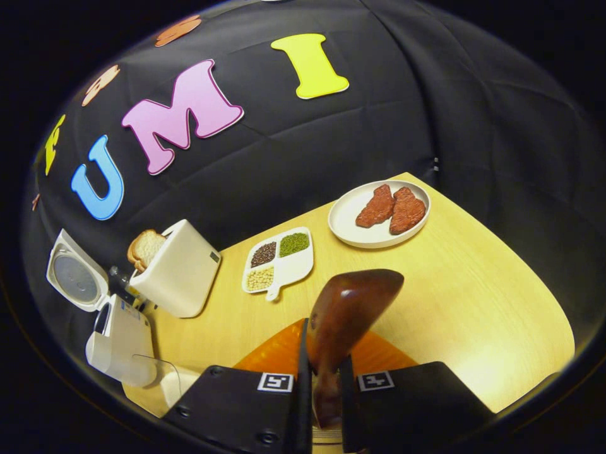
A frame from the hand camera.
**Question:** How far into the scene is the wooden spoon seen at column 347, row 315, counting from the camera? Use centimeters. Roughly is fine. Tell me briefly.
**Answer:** I'd estimate 6 centimeters.

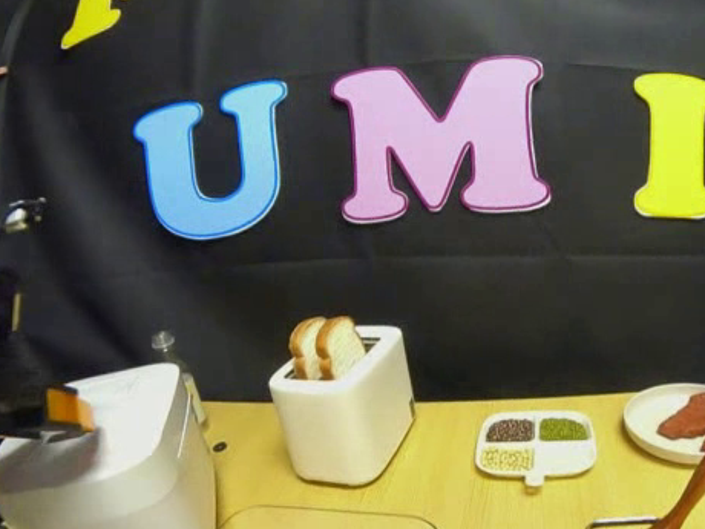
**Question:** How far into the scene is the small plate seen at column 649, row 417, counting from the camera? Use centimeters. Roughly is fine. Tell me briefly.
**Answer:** I'd estimate 56 centimeters.

